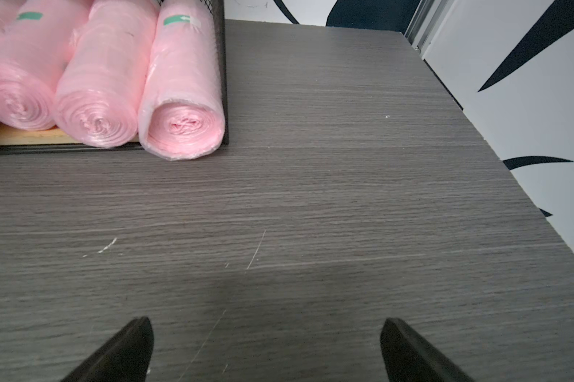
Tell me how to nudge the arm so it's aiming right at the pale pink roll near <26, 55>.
15.5 centimetres to the left, 9.1 centimetres up.
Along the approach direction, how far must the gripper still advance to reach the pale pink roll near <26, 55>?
About 10.9 centimetres.
